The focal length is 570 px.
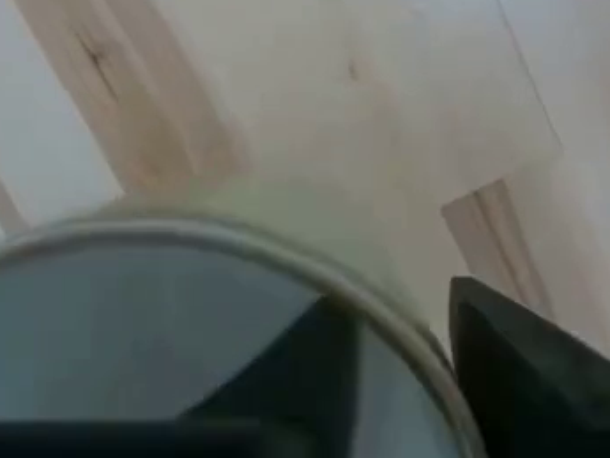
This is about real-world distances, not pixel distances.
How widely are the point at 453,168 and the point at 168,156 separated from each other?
0.093 m

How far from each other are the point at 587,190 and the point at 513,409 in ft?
0.427

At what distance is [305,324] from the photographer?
85mm

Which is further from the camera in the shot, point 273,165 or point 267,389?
point 273,165

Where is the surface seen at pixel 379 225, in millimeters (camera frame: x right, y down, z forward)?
(25, -1, 189)

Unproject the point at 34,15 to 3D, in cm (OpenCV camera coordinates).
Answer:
(-8.6, -6.8, 18.5)

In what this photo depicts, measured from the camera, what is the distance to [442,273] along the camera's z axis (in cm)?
19.1

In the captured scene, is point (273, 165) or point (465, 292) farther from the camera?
point (273, 165)

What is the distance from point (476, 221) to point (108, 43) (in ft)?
0.433

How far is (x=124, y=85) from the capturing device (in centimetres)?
18.7

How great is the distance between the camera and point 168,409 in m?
0.111

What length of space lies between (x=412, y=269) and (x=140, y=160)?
97 mm

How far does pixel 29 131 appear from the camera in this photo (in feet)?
0.635

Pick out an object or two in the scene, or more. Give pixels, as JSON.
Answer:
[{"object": "white mug", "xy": [115, 356]}]

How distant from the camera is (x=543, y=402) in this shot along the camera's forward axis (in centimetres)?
6.4

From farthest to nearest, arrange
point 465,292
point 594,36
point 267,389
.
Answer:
point 594,36
point 465,292
point 267,389

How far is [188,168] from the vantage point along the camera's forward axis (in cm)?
19.1

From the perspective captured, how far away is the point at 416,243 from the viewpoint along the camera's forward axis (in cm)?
19.0
